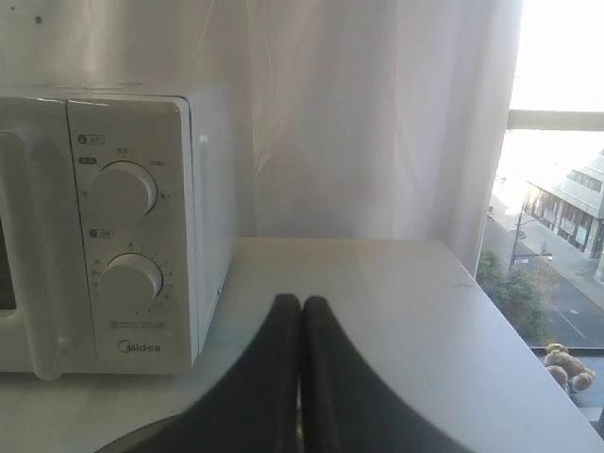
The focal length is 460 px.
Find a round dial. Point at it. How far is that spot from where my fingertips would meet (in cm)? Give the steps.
Where the fingertips would meet: at (298, 330), depth ≈ 12.0 cm
Round dial: at (123, 193), depth ≈ 33.3 cm
Forward = object depth - fingertip depth = 33.3 - 12.0 = 21.3 cm
Right of the fingertips ≈ -12.6 cm
Down from the fingertips ≈ -4.1 cm
Straight-line distance = √(forward² + right² + down²) = √(21.3² + (-12.6)² + (-4.1)²) = 25.1 cm
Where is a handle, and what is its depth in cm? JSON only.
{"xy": [22, 226], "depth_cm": 34.0}
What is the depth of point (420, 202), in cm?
79.5
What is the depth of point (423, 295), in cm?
60.4
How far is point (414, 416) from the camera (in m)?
0.07
